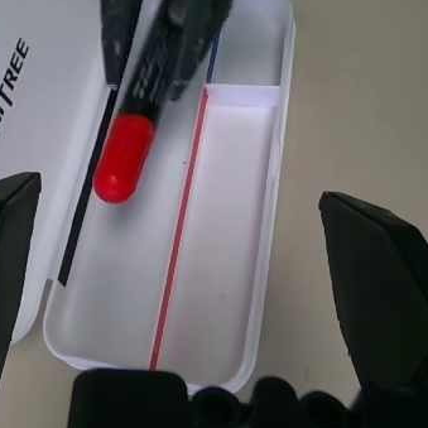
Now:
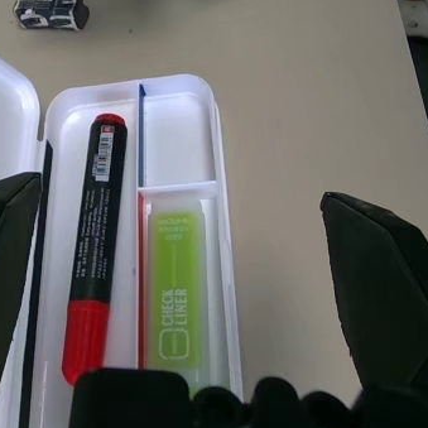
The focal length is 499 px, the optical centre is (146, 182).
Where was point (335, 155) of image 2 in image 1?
[402, 85]
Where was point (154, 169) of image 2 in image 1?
[222, 73]
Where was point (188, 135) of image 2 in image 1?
[261, 47]
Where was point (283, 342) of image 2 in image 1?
[315, 242]
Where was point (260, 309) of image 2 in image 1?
[299, 210]
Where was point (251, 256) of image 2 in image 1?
[300, 163]
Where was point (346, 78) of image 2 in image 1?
out of view
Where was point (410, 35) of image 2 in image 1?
out of view
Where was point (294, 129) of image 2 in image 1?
[367, 55]
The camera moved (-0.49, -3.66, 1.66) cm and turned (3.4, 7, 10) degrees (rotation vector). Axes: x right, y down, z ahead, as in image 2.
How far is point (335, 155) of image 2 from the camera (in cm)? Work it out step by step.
Match in image 1: (402, 85)
Lens distortion: small
Corrected for the turn = (402, 85) rotated by (-3.4, -7, -10) degrees = (310, 84)
Shift in y = 84 − 155 = -71 px
Pixels from centre = 84 − 182 = -98 px
Depth = (focal length × move down − pixels from centre × move ahead) ÷ shift = (499 × (-3.66) − (-98) × 1.66) ÷ (-71) = (-1826.34 − (-162.68)) ÷ (-71) = -1663.66 ÷ (-71) = 23.4 cm
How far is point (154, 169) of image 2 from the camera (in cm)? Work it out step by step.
Match in image 1: (222, 73)
Lens distortion: small
Corrected for the turn = (222, 73) rotated by (-3.4, -7, -10) degrees = (143, 98)
Shift in y = 98 − 169 = -71 px
Pixels from centre = 98 − 182 = -84 px
Depth = (focal length × move down − pixels from centre × move ahead) ÷ shift = (499 × (-3.66) − (-84) × 1.66) ÷ (-71) = (-1826.34 − (-139.44)) ÷ (-71) = -1686.9 ÷ (-71) = 23.8 cm
